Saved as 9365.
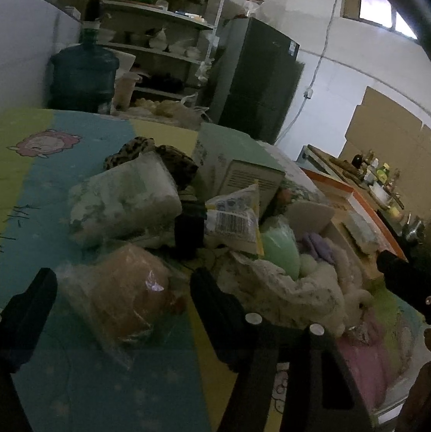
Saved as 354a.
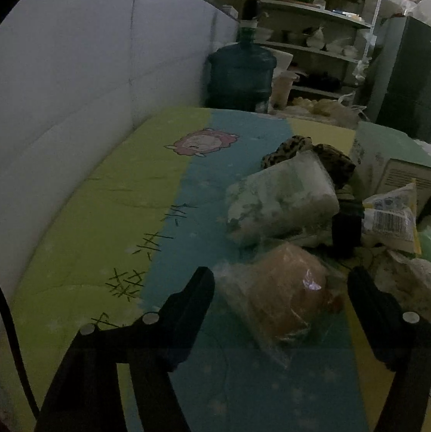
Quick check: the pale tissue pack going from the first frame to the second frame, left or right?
Right
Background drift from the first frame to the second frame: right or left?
Right
